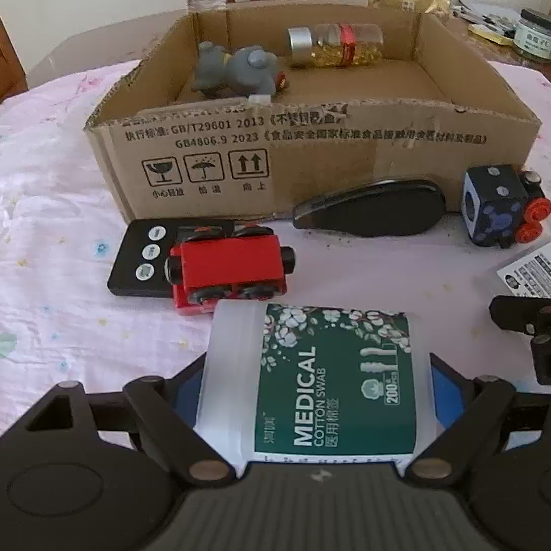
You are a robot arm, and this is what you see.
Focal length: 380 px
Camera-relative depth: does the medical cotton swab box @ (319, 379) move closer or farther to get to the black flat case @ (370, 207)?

Farther

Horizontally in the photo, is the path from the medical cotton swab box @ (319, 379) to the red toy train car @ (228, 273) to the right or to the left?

Left

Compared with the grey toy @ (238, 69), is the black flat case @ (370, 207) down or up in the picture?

Down

